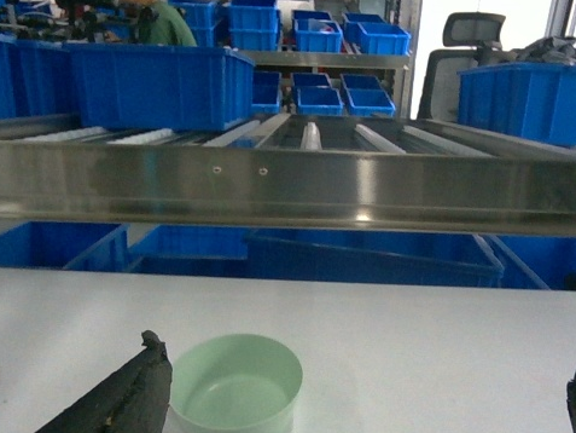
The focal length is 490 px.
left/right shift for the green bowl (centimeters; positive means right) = -10
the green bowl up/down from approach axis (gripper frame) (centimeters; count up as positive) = -28
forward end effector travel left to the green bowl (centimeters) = 25
